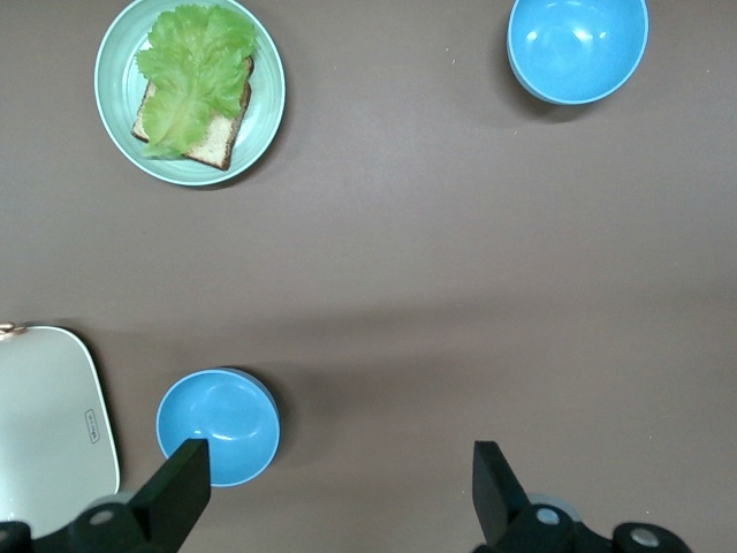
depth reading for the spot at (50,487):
17.2 inches.
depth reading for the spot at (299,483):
21.8 inches.
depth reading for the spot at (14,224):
20.2 inches.
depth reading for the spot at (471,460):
21.5 inches.
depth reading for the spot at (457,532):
22.0 inches.
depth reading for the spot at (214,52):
17.9 inches.
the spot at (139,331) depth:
20.8 inches.
